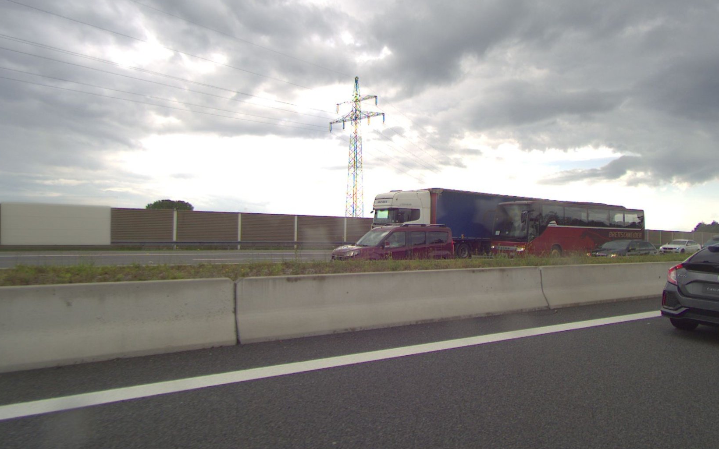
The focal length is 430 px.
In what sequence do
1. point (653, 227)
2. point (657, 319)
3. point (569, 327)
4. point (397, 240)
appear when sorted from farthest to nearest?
1. point (653, 227)
2. point (397, 240)
3. point (569, 327)
4. point (657, 319)

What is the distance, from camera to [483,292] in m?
7.79

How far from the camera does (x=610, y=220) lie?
1073 inches

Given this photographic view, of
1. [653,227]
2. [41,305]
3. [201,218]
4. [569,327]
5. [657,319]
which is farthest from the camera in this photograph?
[653,227]

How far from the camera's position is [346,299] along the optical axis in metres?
6.40

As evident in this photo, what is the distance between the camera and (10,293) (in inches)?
177

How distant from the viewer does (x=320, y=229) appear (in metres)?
40.1

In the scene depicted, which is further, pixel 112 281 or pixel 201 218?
pixel 201 218

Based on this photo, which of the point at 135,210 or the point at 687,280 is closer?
the point at 687,280

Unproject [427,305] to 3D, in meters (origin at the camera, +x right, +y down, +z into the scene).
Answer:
(1.11, 1.26, 7.01)

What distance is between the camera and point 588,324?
6274 millimetres

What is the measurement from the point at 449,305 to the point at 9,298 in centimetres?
585

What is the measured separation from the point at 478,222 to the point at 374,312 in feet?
68.7

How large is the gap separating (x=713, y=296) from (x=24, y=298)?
7319 mm

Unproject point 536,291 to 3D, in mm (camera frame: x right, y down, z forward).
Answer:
(3486, 1279, 8435)

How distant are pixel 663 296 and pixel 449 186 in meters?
20.3

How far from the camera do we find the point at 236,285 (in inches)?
222

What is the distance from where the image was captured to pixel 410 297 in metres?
6.98

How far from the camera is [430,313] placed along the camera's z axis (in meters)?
7.01

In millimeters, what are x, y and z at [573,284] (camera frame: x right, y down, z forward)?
(4549, 1216, 9114)

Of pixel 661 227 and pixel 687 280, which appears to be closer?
pixel 687 280

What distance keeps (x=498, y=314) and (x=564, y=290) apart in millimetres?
2356

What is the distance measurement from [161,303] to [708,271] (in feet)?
20.5
